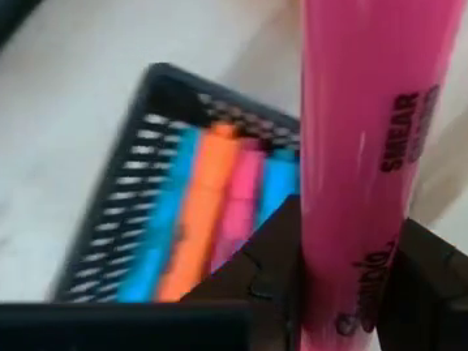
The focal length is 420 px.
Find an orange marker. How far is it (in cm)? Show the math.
Pixel: (206, 193)
Edges: (183, 209), (217, 219)
Apparent span = √((217 - 183)² + (219 - 209)²) = 35 px
Real span ≈ 1.6 cm
Distance from the camera = focal length × real span / apparent span = 420 × 1.6 / 35 = 19.2 cm
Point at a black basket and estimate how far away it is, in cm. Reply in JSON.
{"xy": [180, 101], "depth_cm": 17.8}
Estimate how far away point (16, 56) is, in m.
0.21
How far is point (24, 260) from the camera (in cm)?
21.5
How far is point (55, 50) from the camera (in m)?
0.21
